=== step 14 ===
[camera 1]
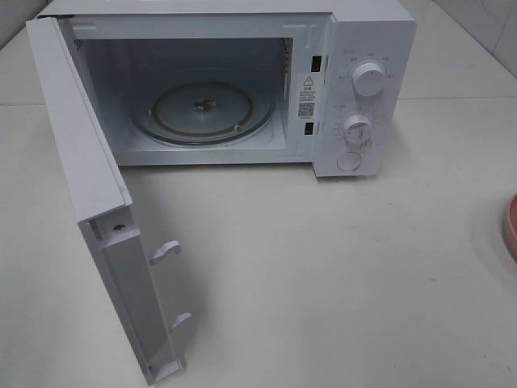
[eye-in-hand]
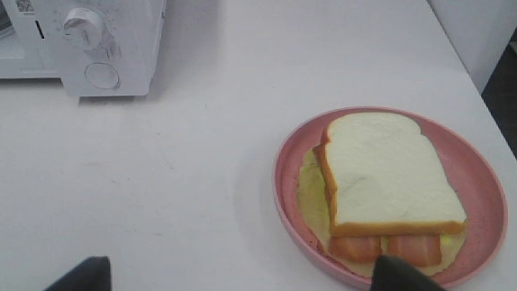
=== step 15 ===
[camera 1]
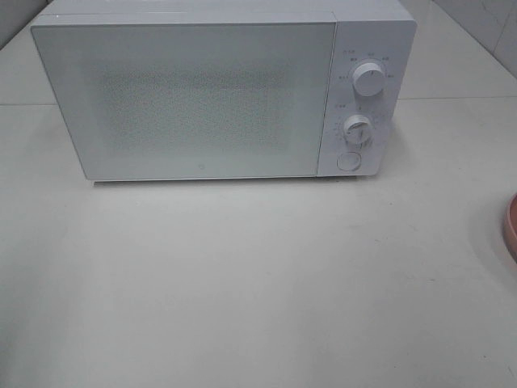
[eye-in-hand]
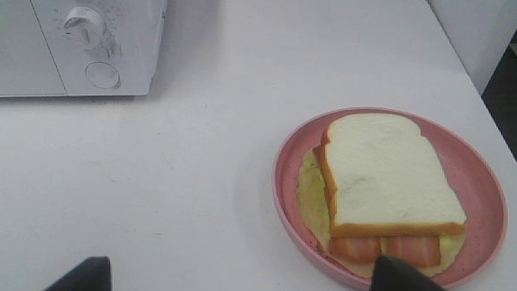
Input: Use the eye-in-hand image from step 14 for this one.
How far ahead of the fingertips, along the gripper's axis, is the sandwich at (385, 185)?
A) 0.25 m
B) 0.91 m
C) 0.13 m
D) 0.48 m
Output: A)
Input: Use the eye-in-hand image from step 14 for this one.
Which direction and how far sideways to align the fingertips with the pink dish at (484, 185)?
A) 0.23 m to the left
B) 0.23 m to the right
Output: B)
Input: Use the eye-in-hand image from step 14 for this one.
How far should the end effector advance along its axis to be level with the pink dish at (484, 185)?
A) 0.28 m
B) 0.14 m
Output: A)
